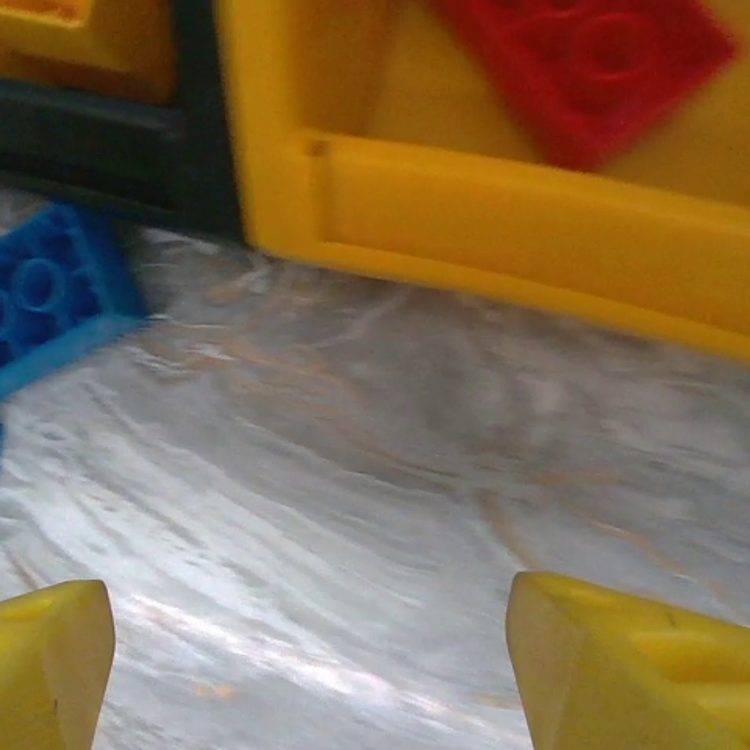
In a selfie-style mirrored version of this photo, is the blue lego at column 49, row 292 on the right side? -> yes
To tow the blue lego at column 49, row 292 toward the nearer side edge of the picture, do you pull it left? -> yes
